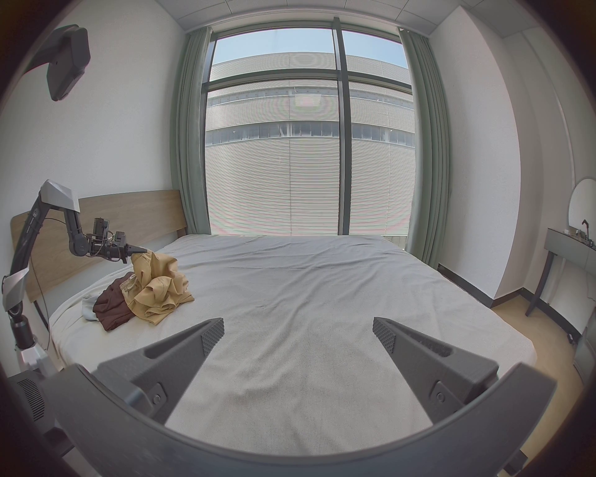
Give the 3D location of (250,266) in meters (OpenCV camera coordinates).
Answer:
(-0.253, 0.151, 0.841)

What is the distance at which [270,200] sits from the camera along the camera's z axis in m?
1.554

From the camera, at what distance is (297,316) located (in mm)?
488

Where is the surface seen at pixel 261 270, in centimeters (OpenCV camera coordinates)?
(-18.7, 16.2, 81.1)

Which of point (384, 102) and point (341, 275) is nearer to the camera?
point (341, 275)

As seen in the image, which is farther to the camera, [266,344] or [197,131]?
[197,131]

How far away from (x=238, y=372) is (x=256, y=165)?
1578mm

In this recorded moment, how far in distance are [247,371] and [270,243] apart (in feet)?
3.275

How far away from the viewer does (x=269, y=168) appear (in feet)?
4.836

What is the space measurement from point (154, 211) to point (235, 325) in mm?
1284

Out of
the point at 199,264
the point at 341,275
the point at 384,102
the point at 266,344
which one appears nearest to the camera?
the point at 266,344

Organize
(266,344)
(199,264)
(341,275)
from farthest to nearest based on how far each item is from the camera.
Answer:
(199,264), (341,275), (266,344)

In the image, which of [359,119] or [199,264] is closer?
[199,264]

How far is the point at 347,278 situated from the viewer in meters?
0.716

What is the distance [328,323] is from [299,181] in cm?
133.8

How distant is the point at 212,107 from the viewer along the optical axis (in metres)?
1.302

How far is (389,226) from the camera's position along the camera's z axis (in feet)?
4.870

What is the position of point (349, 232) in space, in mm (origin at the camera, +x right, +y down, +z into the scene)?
(495, -61, 1503)

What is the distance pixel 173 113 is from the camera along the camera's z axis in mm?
1114

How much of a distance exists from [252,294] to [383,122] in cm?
182.1

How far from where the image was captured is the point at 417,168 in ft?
4.060

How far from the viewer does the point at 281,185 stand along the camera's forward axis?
151.8cm

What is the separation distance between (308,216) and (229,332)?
1.321 m
